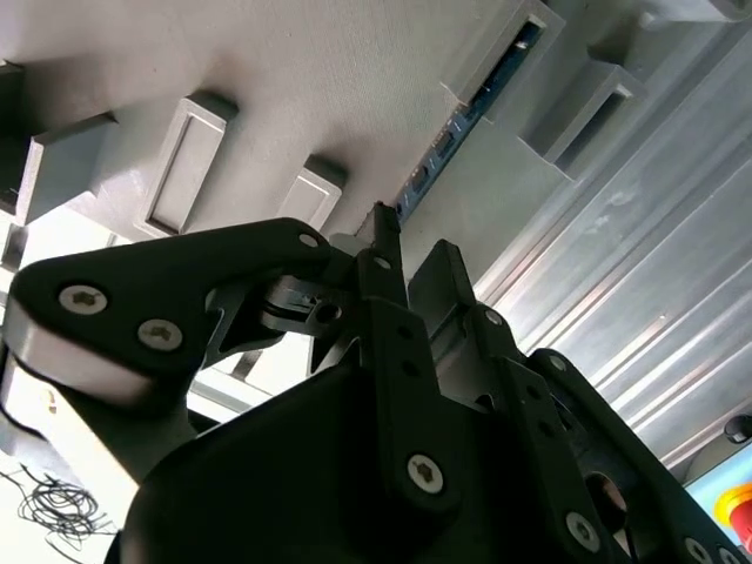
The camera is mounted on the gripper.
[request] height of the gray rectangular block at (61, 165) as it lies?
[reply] 3.7 centimetres.
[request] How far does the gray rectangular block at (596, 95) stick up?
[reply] 2.6 centimetres.
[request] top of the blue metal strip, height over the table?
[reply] 2.5 centimetres.
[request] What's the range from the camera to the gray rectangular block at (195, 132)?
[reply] 16.8 centimetres.
